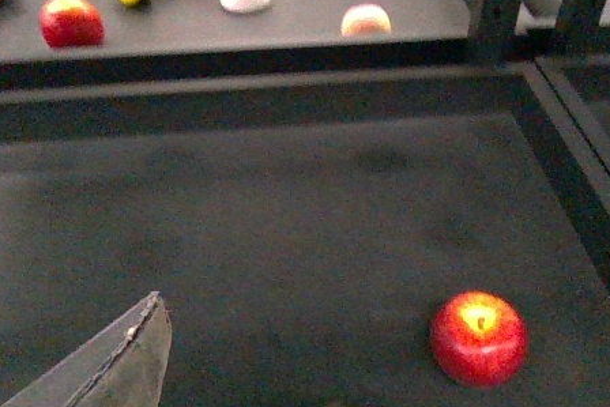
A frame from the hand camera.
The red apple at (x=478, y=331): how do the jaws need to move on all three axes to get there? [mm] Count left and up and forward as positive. -107, -260, 252
